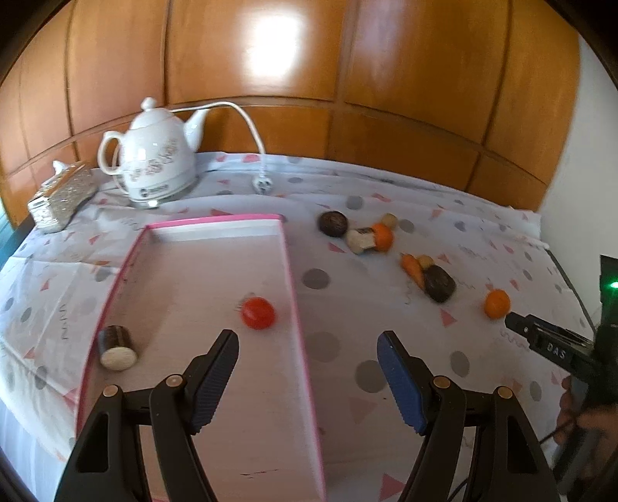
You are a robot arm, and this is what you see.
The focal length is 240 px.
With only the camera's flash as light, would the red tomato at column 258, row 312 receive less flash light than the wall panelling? no
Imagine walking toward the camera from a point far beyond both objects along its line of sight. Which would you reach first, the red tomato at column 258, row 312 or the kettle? the kettle
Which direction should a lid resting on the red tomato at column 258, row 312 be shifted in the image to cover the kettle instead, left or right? left
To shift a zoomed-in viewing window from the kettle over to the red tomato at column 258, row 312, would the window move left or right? right
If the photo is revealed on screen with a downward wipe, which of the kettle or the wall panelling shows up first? the wall panelling
